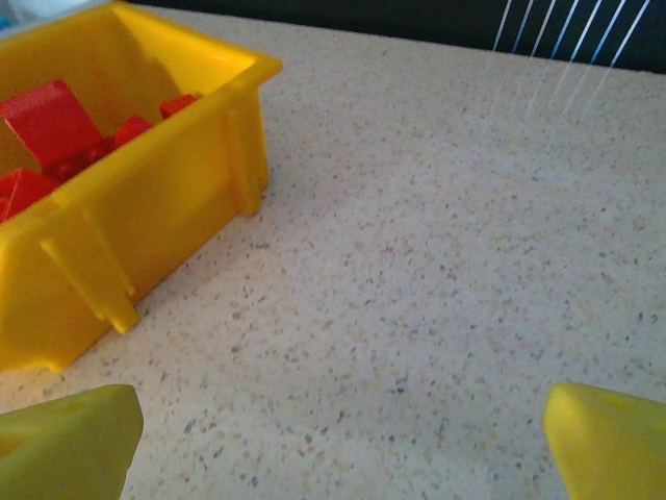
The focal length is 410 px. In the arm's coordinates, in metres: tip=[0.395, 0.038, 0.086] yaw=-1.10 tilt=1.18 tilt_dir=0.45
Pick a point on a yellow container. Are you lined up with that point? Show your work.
Yellow container: at (81, 255)
Going straight down, the gripper lands at: (329, 482)
Gap right in the picture: about -0.089 m
Gap up in the picture: about 0.058 m
Picture right, in the arm's axes = (cos(yaw), sin(yaw)) = (cos(-1.10), sin(-1.10)) = (0.454, -0.891)
Picture up, in the arm's axes = (-sin(yaw), cos(yaw)) = (0.891, 0.454)
Move = gap right * picture right + gap up * picture up = -0.089 * (0.454, -0.891) + 0.058 * (0.891, 0.454) = (0.011, 0.106) m
Target = tip + move = (0.395, 0.038) + (0.011, 0.106) = (0.406, 0.144) m
Length of the move = sqrt(0.011^2 + 0.106^2) = 0.107 m
Lined up (within 0.02 m)? 0.107 >= 0.02, so no
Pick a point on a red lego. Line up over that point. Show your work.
Red lego: at (24, 186)
Going straight down, the gripper lands at: (329, 482)
Gap right in the picture: about -0.127 m
Gap up in the picture: about 0.094 m
Picture right, in the arm's axes = (cos(yaw), sin(yaw)) = (cos(-1.10), sin(-1.10)) = (0.454, -0.891)
Picture up, in the arm's axes = (-sin(yaw), cos(yaw)) = (0.891, 0.454)
Move = gap right * picture right + gap up * picture up = -0.127 * (0.454, -0.891) + 0.094 * (0.891, 0.454) = (0.026, 0.156) m
Target = tip + move = (0.395, 0.038) + (0.026, 0.156) = (0.421, 0.194) m
Length of the move = sqrt(0.026^2 + 0.156^2) = 0.158 m
Lined up already (within 0.02 m)? 0.158 >= 0.02, so no
